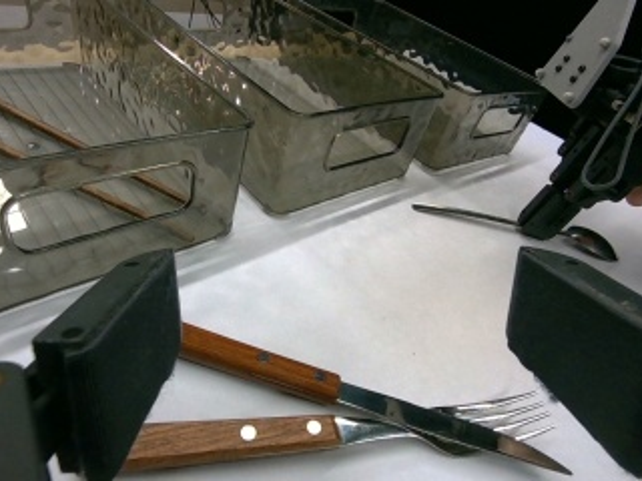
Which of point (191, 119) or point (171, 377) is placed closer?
point (171, 377)

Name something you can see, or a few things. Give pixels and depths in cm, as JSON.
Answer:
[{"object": "spoon", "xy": [512, 223], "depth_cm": 36.4}, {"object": "fork", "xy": [328, 429], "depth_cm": 17.8}, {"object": "knife", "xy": [358, 397], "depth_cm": 19.5}]

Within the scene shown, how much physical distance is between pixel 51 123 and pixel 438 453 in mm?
327

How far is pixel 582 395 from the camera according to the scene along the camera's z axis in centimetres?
8.0

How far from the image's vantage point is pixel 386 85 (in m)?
0.378

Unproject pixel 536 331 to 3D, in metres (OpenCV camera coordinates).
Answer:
(0.045, 0.019, 0.091)

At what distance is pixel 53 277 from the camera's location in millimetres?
197

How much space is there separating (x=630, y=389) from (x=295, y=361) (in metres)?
0.145

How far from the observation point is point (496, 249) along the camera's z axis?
33.5 centimetres

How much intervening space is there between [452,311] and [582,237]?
172mm

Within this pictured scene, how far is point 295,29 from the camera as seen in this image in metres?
0.460

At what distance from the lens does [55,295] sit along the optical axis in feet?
0.671

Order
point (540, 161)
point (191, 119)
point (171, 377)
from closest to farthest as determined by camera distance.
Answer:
point (171, 377), point (191, 119), point (540, 161)

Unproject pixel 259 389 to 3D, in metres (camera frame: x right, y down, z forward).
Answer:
(-0.028, 0.068, 0.197)

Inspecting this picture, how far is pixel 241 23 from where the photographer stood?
0.478m

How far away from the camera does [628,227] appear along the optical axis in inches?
16.49

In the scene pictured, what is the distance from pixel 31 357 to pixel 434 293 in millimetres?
218

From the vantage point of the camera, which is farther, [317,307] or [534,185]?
[534,185]
